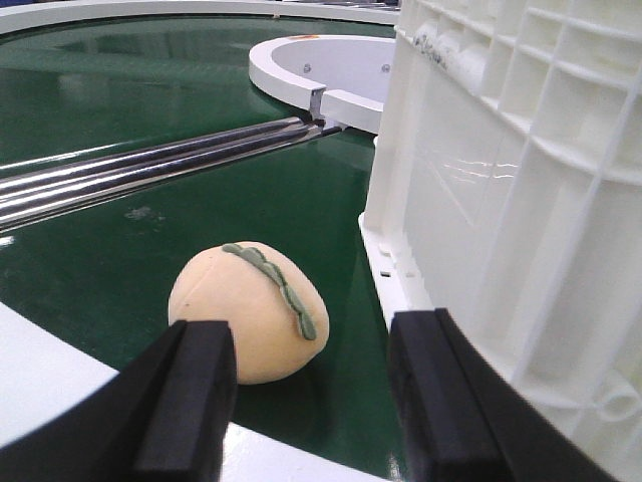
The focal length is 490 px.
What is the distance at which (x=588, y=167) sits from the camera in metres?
0.162

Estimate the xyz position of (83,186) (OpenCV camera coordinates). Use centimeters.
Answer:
(-21.6, -3.2, 48.2)

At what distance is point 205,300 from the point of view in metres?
0.292

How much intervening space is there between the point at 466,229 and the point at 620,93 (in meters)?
0.112

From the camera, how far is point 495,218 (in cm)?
22.2

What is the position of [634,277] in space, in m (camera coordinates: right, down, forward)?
(0.109, 0.019, 0.166)

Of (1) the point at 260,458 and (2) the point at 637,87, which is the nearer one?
(2) the point at 637,87

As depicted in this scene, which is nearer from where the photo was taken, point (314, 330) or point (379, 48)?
point (314, 330)

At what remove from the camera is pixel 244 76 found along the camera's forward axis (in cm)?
88.9

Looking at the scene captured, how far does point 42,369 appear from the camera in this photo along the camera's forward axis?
0.280 meters

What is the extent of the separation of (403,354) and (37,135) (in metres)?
0.598

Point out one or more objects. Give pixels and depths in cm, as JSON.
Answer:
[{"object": "cream ball", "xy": [246, 312], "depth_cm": 28.1}]

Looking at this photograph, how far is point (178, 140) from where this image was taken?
614 mm

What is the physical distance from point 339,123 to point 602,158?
21.86 inches

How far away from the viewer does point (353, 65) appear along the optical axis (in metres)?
1.143

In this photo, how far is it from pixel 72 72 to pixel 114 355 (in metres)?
0.667

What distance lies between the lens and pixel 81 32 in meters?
1.106

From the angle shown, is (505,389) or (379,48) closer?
(505,389)
